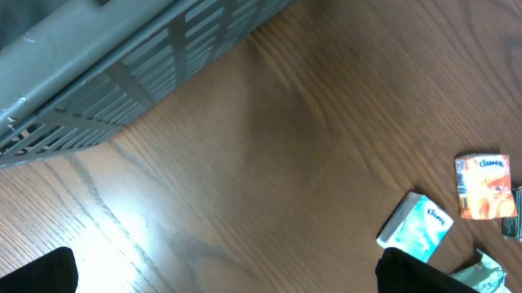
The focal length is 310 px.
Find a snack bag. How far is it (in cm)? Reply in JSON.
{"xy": [484, 169], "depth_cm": 35.3}
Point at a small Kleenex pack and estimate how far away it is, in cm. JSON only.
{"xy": [419, 223], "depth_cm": 34.7}
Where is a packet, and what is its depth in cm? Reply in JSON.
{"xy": [484, 276], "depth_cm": 35.6}
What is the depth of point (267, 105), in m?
0.364
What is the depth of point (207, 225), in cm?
35.6
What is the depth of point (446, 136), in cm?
38.3
